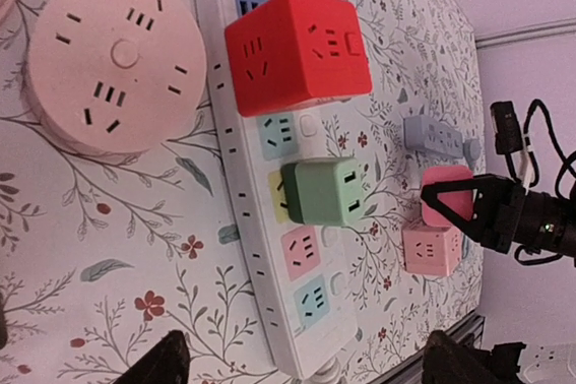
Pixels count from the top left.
Q: If the red cube adapter rolls and bumps the round pink socket at [118, 59], does the round pink socket at [118, 59] get pushed right or left as the camera sees it?
A: left
Q: In top-left-origin pixel coordinates, would checking whether the y of the pink cube socket at [432, 249] is below the y of the red cube adapter numerically return true?
A: no
Q: If someone said the round pink socket at [118, 59] is to the right of the pink cube socket at [432, 249] in this photo, would they be right?
A: no
Q: If the photo were cut along a vertical line running between the pink cube socket at [432, 249] and the red cube adapter, which piece would hold the red cube adapter, the left or right one?
A: left
Q: A curtain is lowered over the photo from its top edge. Which of the round pink socket at [118, 59] or the pink cube socket at [432, 249] gets covered first?
A: the round pink socket
